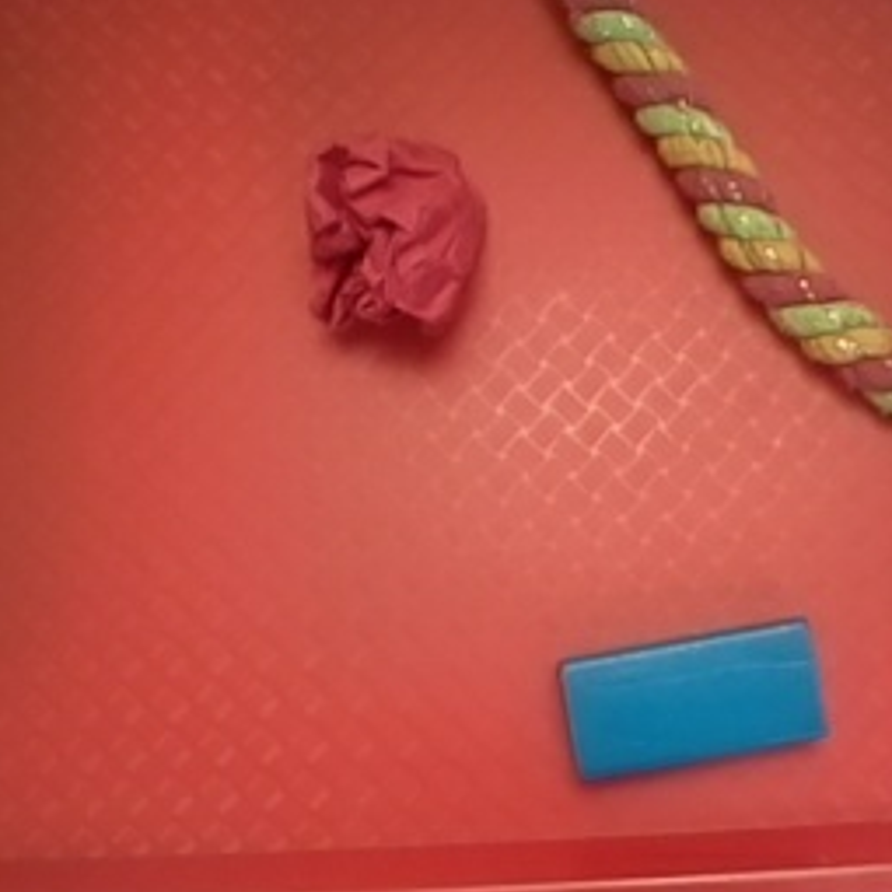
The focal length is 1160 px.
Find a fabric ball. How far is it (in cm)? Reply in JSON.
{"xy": [397, 236], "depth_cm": 25.9}
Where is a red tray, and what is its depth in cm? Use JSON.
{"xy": [113, 788], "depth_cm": 28.4}
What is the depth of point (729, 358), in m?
0.29
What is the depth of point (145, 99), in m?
0.30
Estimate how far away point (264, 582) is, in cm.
28.8
